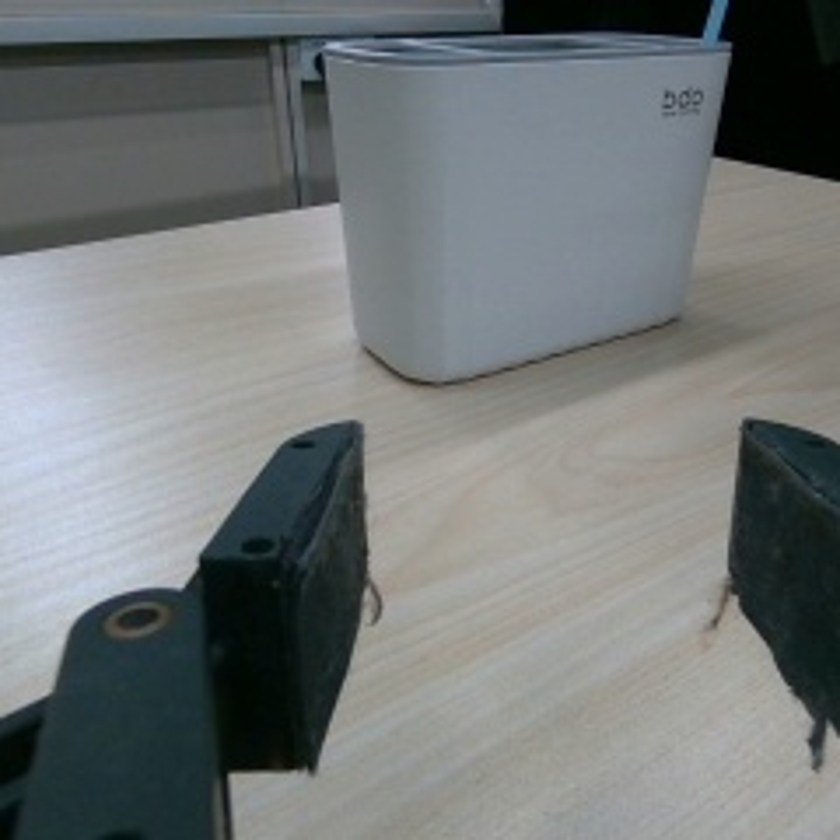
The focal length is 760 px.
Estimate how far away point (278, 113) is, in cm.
152.9
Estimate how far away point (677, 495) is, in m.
0.22
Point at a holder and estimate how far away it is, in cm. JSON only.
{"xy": [530, 194], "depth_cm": 25.7}
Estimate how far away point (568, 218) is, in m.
0.27
